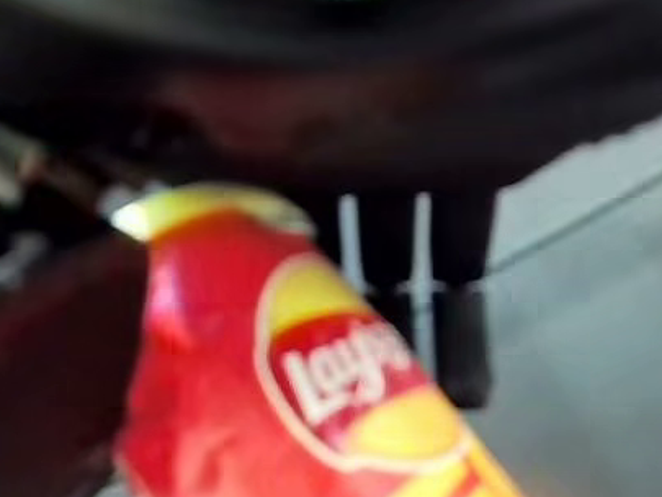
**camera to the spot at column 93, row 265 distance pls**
6.6 centimeters.

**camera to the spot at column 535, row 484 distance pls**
22.7 centimeters.

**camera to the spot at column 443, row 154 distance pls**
6.6 centimeters.

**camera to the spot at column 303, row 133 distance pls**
6.3 centimeters.

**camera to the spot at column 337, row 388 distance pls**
7.6 centimeters.

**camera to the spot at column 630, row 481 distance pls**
21.9 centimeters.

